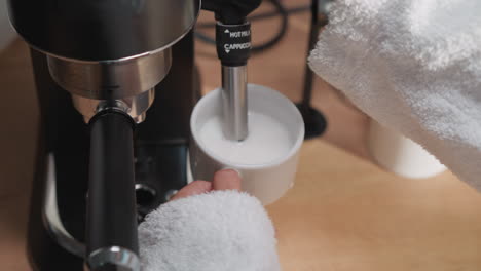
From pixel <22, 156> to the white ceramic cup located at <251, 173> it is 208 mm.
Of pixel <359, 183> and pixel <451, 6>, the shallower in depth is pixel <451, 6>.
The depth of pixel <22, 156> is 699 mm.
